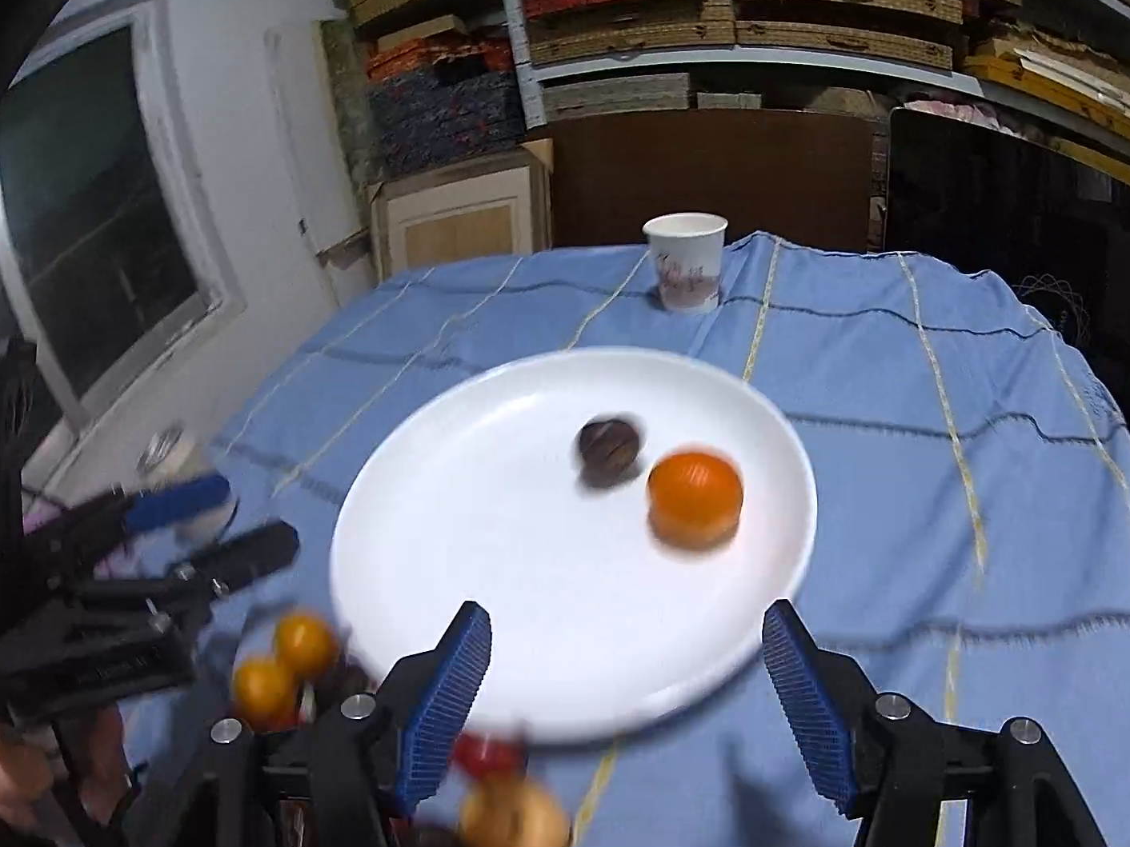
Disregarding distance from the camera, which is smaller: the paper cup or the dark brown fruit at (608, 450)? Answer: the dark brown fruit
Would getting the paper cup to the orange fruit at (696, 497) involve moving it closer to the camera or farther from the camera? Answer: closer
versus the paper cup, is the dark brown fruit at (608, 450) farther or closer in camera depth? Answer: closer
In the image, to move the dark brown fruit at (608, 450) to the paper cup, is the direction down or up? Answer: up
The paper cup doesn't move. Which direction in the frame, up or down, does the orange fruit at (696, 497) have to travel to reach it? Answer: up
